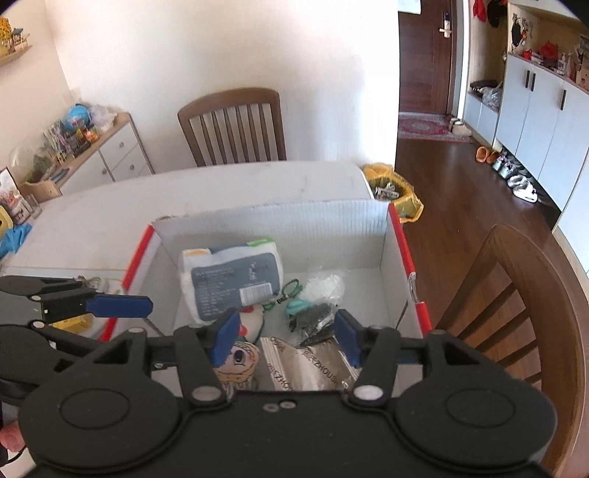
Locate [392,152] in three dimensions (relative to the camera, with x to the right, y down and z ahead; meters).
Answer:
(0.508, -0.477, 1.206)

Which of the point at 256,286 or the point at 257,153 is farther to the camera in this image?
the point at 257,153

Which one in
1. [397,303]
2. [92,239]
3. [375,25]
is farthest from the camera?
[375,25]

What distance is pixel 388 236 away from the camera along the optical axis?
0.281 m

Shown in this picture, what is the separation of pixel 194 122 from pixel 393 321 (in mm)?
1154

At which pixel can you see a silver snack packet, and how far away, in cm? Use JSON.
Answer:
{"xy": [306, 364], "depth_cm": 22.5}

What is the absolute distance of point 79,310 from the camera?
6.08 inches

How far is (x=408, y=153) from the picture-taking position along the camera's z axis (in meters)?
1.933

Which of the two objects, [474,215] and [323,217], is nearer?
[323,217]

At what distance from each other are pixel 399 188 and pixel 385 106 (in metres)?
0.386

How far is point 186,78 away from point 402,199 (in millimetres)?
1102

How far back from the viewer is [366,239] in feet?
1.000

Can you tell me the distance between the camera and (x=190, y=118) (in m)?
1.024

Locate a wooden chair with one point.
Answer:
[523, 294]

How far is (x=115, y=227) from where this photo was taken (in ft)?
1.627

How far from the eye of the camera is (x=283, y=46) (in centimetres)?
87.5

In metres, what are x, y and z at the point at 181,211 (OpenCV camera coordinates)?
(-0.202, -0.074, 0.488)

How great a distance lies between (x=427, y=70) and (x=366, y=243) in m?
2.798

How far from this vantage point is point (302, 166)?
0.533m
